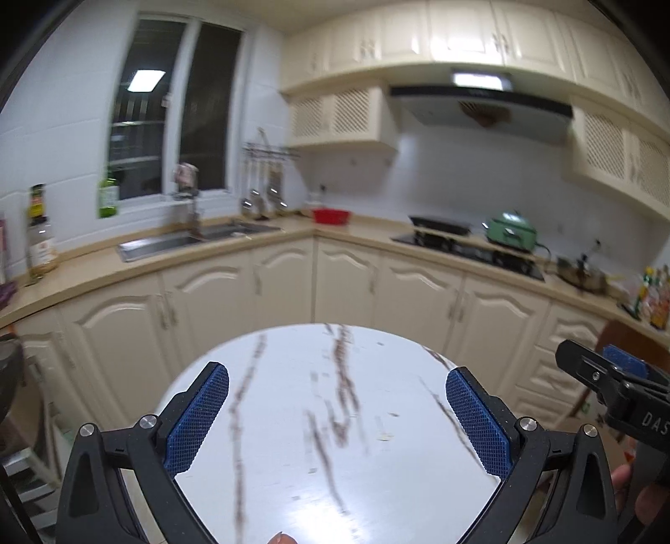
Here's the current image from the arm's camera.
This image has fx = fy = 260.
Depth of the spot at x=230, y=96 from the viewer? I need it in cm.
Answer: ~136.8 cm
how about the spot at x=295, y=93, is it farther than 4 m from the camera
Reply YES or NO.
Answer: NO
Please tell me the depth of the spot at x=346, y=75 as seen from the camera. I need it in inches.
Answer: ~49.6 in
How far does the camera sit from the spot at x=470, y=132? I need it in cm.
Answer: ~133.7 cm
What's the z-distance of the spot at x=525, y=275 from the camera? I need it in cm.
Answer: ~100.4 cm
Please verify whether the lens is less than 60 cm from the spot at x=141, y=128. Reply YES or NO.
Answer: NO
